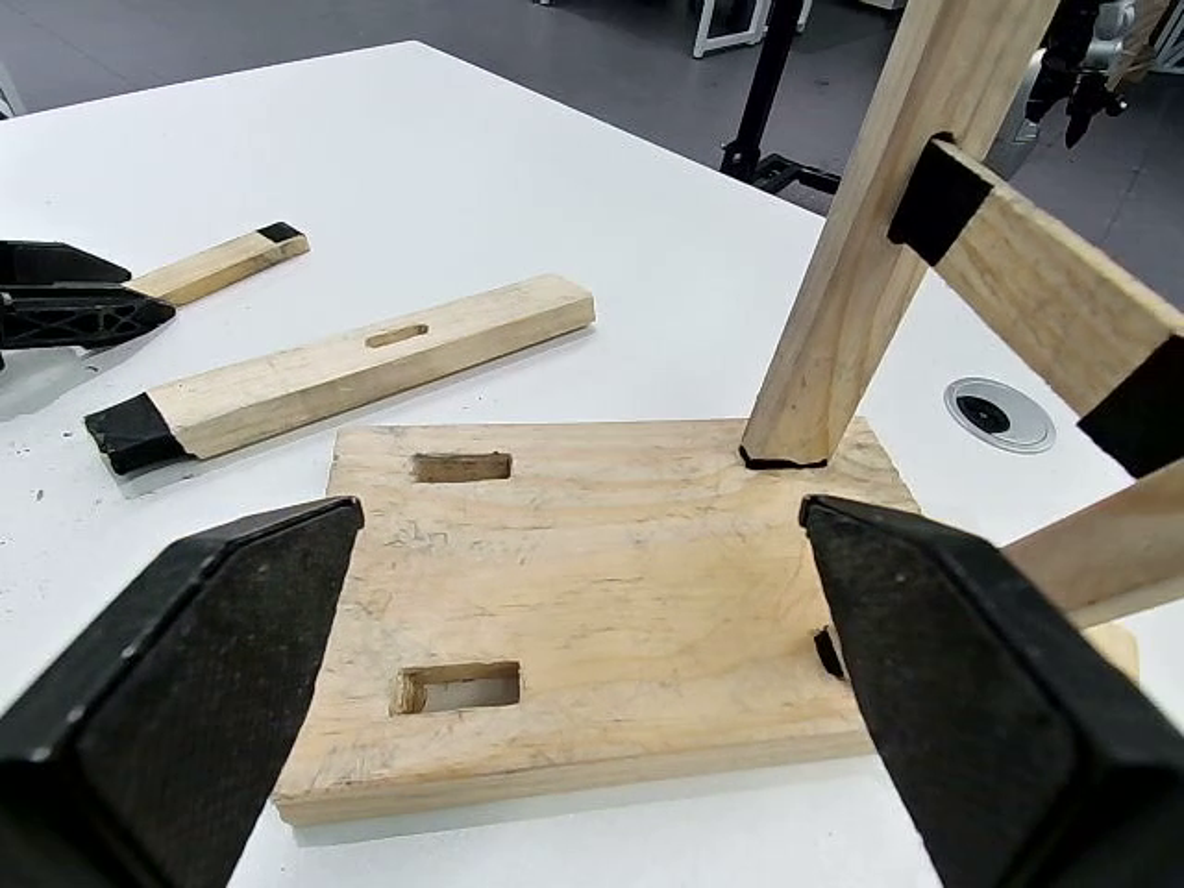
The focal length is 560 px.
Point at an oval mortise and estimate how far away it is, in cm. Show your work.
Position in the image: (430, 467)
Edges: (413, 468), (511, 466)
Size in pixels = √((511 - 413)² + (468 - 466)²) = 98 px
Actual size ≈ 3.9 cm
Distance from the camera = focal length × actual size / size in pixels = 560 × 3.9 / 98 = 22.3 cm
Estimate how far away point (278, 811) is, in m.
0.154
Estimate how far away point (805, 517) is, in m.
0.095
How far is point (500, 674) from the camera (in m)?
0.176
